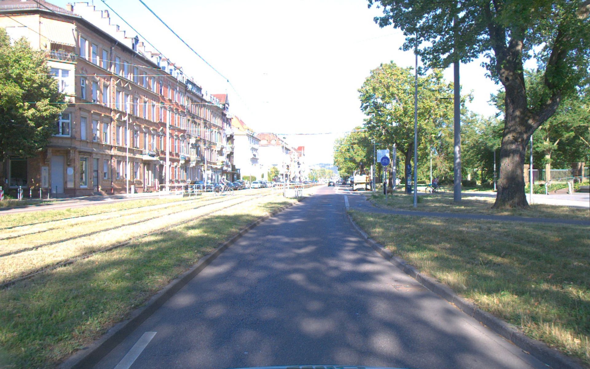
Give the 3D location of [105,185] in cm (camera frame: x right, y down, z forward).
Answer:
(-2040, 41, 5213)

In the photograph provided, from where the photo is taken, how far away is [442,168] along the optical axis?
237 ft

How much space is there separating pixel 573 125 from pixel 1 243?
41052mm

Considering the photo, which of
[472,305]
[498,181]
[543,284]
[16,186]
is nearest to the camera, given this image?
[472,305]

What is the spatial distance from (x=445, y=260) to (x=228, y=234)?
5971mm

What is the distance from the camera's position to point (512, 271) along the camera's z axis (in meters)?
7.86

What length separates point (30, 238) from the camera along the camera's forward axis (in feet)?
37.9

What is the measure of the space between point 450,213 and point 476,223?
533 centimetres

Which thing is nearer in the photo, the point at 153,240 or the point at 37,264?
the point at 37,264

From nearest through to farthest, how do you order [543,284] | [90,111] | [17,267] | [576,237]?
1. [543,284]
2. [17,267]
3. [576,237]
4. [90,111]

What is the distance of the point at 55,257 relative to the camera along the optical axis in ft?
27.9

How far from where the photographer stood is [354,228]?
16.7 meters

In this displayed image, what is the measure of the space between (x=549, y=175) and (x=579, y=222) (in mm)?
29820

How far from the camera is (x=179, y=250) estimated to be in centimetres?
951

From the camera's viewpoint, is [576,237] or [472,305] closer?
[472,305]

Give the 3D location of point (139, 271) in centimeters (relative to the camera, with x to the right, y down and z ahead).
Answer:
(-233, 125, 720)

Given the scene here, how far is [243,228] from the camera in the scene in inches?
584

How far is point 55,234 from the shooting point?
40.6 feet

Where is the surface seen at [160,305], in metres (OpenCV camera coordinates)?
(-1.69, 1.43, 6.03)

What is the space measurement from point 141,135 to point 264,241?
52.3 m

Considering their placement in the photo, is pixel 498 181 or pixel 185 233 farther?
pixel 498 181

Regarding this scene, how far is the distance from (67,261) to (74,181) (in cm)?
4182

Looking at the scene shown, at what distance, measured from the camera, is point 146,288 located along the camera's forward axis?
20.9 feet
